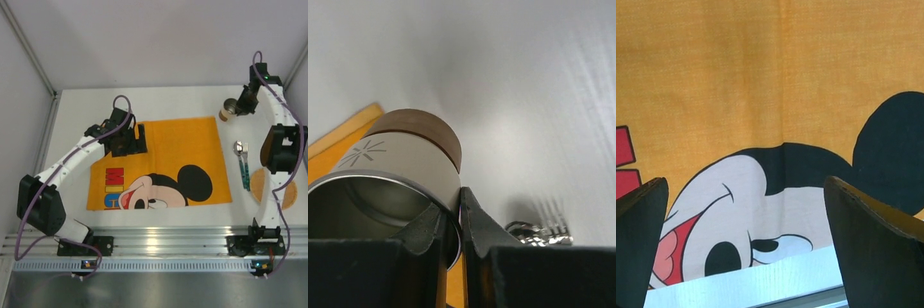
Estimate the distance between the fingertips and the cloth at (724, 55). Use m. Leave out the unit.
0.138
